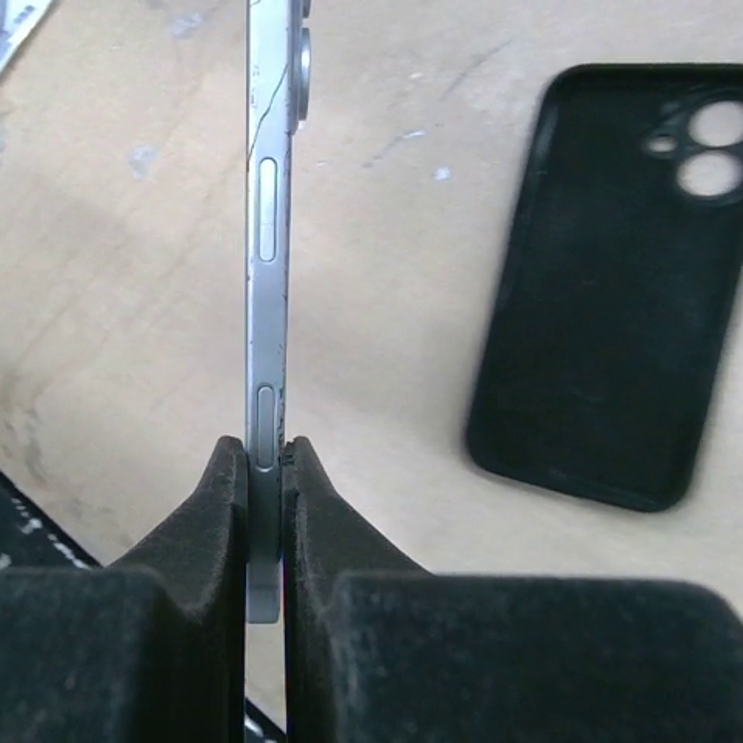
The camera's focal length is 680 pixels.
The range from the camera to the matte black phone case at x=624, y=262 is 23.4 centimetres.
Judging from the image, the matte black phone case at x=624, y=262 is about 15.2 centimetres long.
